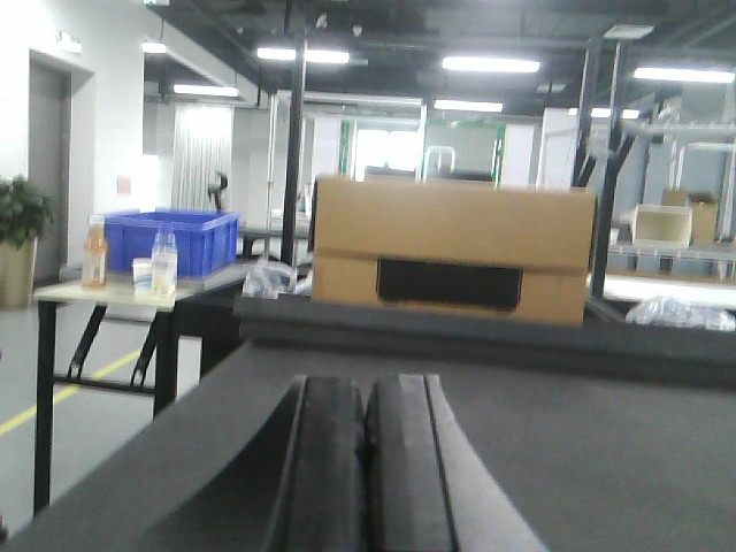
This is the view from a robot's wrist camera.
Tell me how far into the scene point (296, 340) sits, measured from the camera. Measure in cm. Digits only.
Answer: 96
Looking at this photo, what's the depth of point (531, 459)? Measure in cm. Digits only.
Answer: 61
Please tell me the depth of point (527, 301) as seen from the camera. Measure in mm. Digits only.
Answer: 949
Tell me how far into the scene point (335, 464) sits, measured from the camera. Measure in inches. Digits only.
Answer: 3
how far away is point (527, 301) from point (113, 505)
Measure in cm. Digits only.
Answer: 69
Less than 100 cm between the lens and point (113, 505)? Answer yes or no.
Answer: yes
